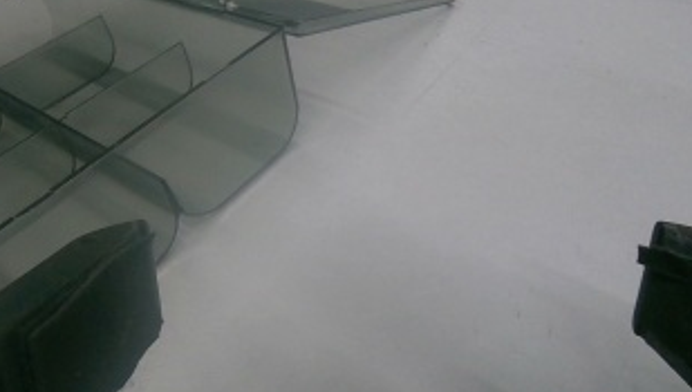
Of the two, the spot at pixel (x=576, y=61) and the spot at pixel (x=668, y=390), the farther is the spot at pixel (x=576, y=61).
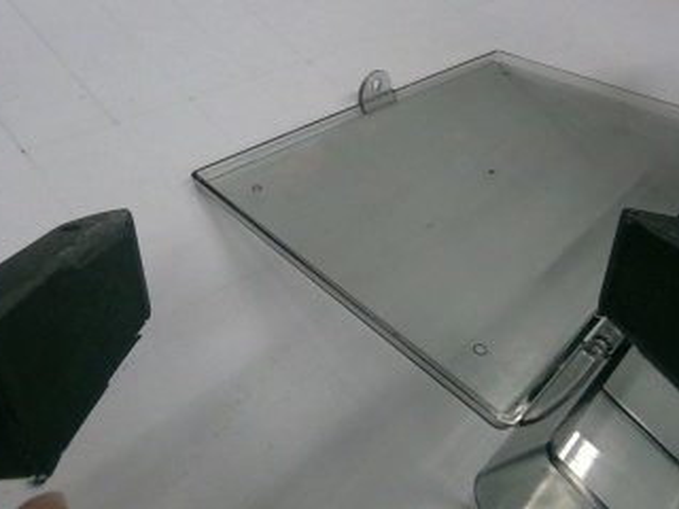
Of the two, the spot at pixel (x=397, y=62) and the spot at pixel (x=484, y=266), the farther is the spot at pixel (x=397, y=62).
